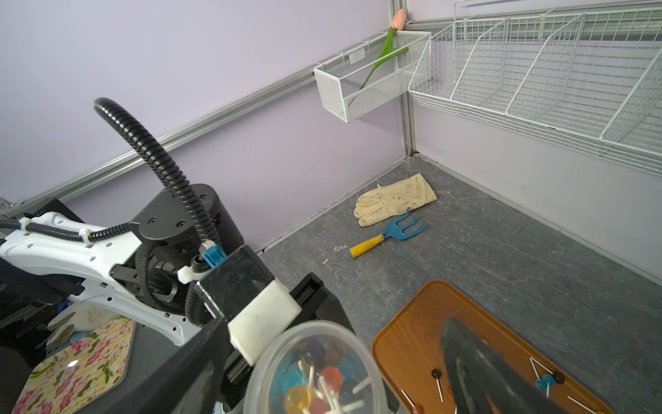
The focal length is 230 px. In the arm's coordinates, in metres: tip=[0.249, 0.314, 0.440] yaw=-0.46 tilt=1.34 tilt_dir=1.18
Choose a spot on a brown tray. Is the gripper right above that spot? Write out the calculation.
Brown tray: at (408, 354)
Spot straight below the gripper: (341, 344)
Gap right in the image ≈ 0.026 m
Gap up in the image ≈ 0.126 m, ignoring height (the point only appears below the landing spot because of the viewpoint)
Image right, in the arm's axes = (cos(yaw), sin(yaw)) = (cos(-0.46), sin(-0.46)) = (0.896, -0.444)
Image up, in the arm's axes = (-sin(yaw), cos(yaw)) = (0.444, 0.896)
Move = gap right × image right + gap up × image up = 0.026 × (0.896, -0.444) + 0.126 × (0.444, 0.896) = (0.079, 0.101) m
Goal = tip + move = (0.249, 0.314) + (0.079, 0.101) = (0.328, 0.415) m
Distance to move = √(0.079² + 0.101²) = 0.128 m
Lined up (within 0.02 m)? 0.128 ≥ 0.02, so no
